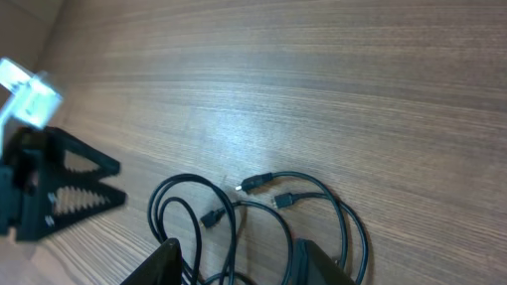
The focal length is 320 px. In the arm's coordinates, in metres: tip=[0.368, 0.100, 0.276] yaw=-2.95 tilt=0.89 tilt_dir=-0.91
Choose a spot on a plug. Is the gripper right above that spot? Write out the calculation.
Plug: at (258, 180)
Going straight down, the gripper lands at: (374, 251)
Error right in the picture ≈ -0.129 m
Error up in the picture ≈ 0.084 m
Picture right, in the arm's axes = (cos(yaw), sin(yaw)) = (cos(-2.95), sin(-2.95)) = (-0.982, -0.190)
Picture up, in the arm's axes = (-sin(yaw), cos(yaw)) = (0.190, -0.982)
Move = error right × picture right + error up × picture up = -0.129 × (-0.982, -0.190) + 0.084 × (0.190, -0.982) = (0.143, -0.058) m
Goal = tip + move = (0.368, 0.100) + (0.143, -0.058) = (0.511, 0.042) m
Length of the move = √(0.143² + (-0.058)²) = 0.154 m
Lined up (within 0.02 m)? 0.154 ≥ 0.02, so no
